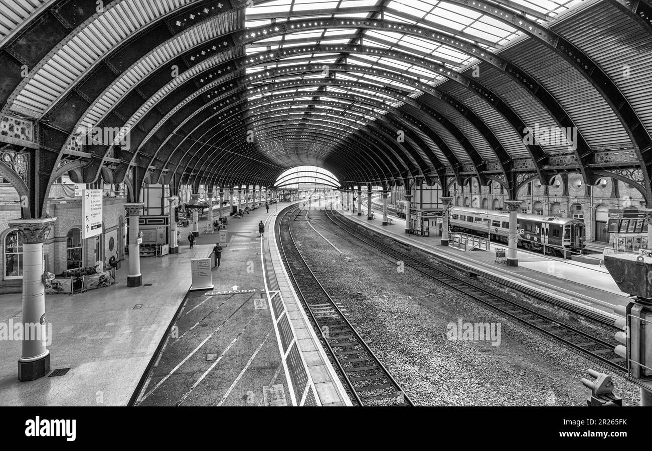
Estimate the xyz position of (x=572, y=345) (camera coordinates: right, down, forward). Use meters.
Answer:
(8.10, 3.94, 11.66)

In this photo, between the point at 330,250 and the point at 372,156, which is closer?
the point at 330,250

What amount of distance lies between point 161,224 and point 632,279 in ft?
90.4

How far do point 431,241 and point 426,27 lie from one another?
21.2m

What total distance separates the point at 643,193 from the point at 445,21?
1118 cm

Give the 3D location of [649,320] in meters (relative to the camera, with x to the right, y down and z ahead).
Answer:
(3.43, 1.01, 3.76)

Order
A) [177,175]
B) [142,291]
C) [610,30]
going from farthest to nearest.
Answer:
[177,175] → [142,291] → [610,30]

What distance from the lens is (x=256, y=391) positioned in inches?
337

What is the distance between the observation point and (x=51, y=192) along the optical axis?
1667cm

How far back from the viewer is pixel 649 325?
150 inches

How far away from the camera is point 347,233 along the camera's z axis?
41906 mm

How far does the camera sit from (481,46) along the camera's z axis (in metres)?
16.5

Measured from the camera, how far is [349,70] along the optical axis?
2222cm

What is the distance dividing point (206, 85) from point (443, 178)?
22.8 meters

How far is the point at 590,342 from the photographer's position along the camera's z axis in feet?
39.2

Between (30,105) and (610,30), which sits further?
(610,30)

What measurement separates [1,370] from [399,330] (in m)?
12.0

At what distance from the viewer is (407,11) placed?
52.2 ft

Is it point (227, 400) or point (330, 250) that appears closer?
point (227, 400)

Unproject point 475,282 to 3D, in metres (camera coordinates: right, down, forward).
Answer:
(8.51, 3.26, 20.14)

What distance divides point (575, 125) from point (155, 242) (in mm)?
27184

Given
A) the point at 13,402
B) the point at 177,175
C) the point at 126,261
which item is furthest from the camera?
the point at 177,175

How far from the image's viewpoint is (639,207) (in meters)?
27.4
